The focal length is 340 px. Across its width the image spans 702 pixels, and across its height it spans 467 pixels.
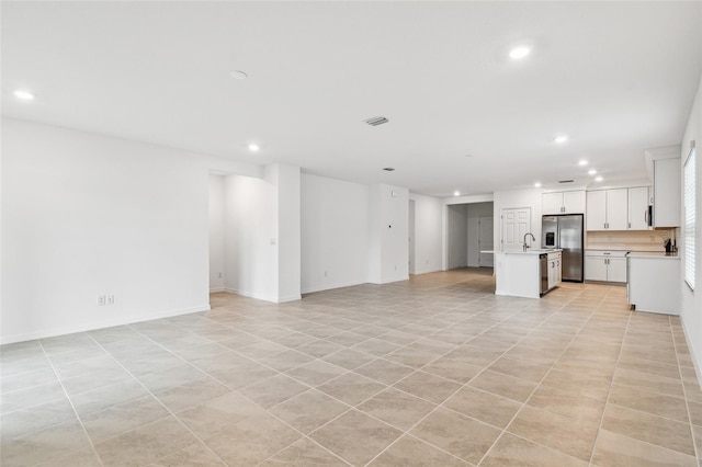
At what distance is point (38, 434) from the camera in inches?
85.2

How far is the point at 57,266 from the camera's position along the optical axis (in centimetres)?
426

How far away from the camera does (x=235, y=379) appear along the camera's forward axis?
2979mm

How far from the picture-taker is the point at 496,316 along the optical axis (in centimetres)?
528

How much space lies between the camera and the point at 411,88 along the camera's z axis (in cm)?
305

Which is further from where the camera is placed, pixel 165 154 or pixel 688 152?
pixel 165 154

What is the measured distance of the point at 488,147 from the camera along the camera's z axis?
5.14 metres

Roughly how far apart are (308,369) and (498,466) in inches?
71.6

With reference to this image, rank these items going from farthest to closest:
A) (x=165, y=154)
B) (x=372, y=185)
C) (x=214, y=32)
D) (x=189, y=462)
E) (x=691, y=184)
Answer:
(x=372, y=185)
(x=165, y=154)
(x=691, y=184)
(x=214, y=32)
(x=189, y=462)

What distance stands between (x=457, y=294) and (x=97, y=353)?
6219 mm

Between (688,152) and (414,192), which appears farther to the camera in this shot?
(414,192)

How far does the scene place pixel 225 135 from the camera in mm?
4586

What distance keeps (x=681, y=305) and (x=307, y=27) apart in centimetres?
630

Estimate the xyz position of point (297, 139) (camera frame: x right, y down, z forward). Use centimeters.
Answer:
(-76, -134, 480)

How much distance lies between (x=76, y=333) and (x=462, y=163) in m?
6.54

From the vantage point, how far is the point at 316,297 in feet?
22.8

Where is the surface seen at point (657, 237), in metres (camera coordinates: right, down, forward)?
(7.82, 0.10, 8.56)

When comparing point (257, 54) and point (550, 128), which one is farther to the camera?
point (550, 128)

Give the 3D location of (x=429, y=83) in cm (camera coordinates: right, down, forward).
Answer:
(69, -132, 296)

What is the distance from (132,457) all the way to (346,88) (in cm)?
310

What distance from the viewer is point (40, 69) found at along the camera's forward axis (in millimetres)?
2748

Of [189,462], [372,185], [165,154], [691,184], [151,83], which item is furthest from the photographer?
[372,185]

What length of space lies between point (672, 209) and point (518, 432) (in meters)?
4.87
